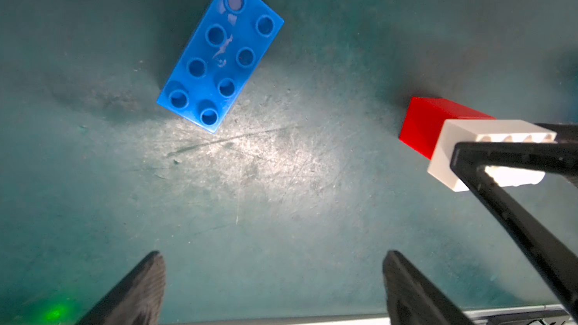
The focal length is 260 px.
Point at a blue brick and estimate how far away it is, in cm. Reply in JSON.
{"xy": [239, 26], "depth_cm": 11.7}
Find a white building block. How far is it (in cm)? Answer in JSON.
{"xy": [459, 129], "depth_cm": 13.8}
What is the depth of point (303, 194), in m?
0.18
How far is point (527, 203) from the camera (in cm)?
27.2
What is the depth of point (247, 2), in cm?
11.4
